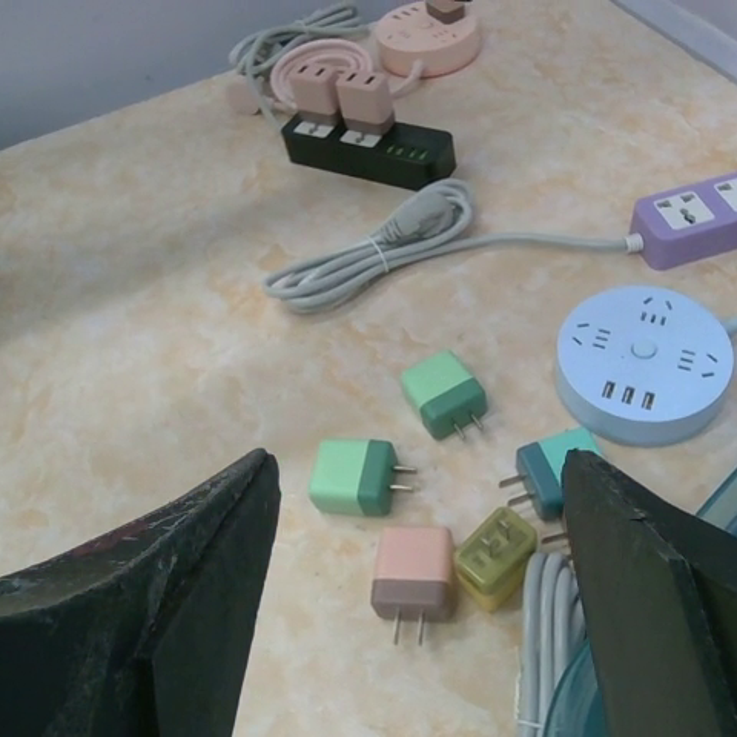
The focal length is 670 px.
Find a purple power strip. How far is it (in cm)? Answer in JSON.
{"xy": [697, 221], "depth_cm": 47.7}
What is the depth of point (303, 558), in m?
0.390
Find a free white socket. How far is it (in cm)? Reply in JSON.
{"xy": [644, 346], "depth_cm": 41.8}
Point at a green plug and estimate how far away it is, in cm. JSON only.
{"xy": [439, 384], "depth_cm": 42.1}
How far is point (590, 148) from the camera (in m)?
0.587
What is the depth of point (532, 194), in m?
0.558
